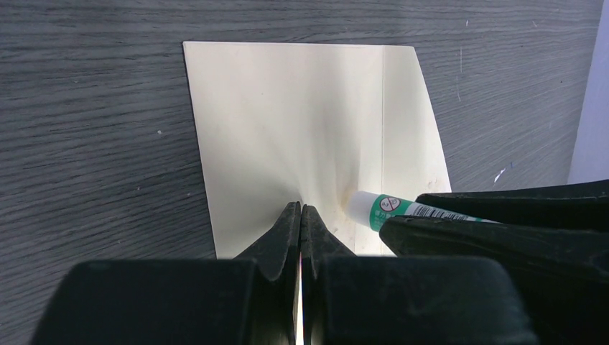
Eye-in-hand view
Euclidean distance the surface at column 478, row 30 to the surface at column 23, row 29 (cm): 26.2
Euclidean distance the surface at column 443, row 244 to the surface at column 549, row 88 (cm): 35.3
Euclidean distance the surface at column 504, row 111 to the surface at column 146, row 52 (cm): 30.4
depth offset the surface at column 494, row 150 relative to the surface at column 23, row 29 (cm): 20.8
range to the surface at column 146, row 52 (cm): 10.1
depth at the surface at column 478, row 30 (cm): 22.9
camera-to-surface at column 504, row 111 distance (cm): 28.8
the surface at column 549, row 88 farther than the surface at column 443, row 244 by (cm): 23.8
